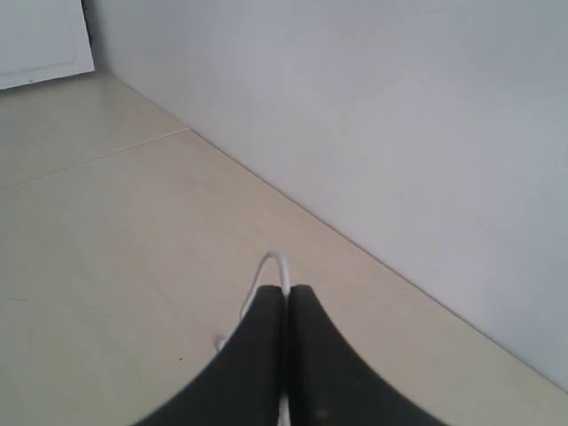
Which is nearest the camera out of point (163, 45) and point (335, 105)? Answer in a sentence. That would be point (335, 105).
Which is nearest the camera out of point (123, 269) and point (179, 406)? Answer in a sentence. That would be point (179, 406).
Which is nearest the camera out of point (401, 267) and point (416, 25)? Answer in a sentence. That would be point (416, 25).
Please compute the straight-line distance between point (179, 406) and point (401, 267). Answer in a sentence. They're about 61.3 cm apart.
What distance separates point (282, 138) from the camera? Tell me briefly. 73.5 cm or so.
